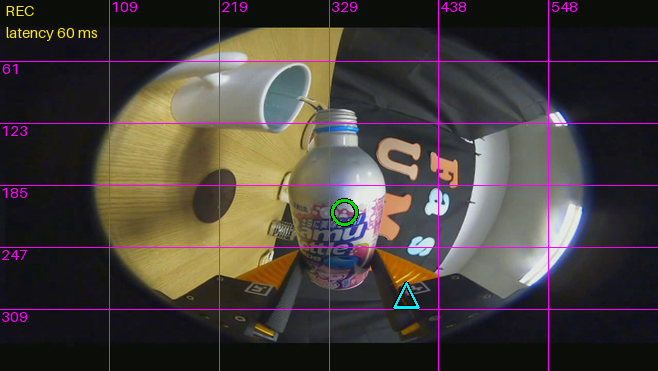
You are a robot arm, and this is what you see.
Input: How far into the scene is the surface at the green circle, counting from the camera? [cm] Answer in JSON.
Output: {"value_cm": 9.2}
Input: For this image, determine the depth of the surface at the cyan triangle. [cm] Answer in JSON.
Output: {"value_cm": 6.2}
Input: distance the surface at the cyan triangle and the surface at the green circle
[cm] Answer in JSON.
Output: {"value_cm": 6.5}
